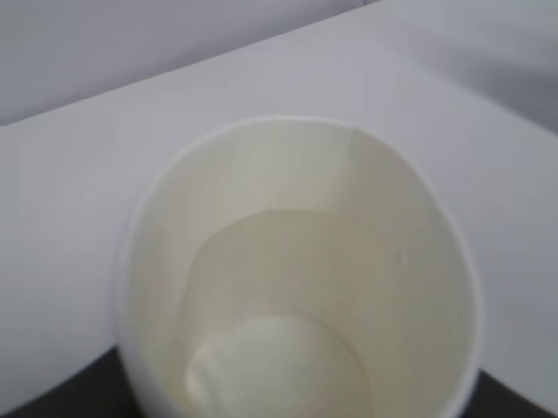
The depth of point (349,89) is 0.30 m.
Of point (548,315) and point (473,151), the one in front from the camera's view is point (548,315).
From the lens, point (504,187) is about 0.23 m away.
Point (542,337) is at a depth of 0.16 m.
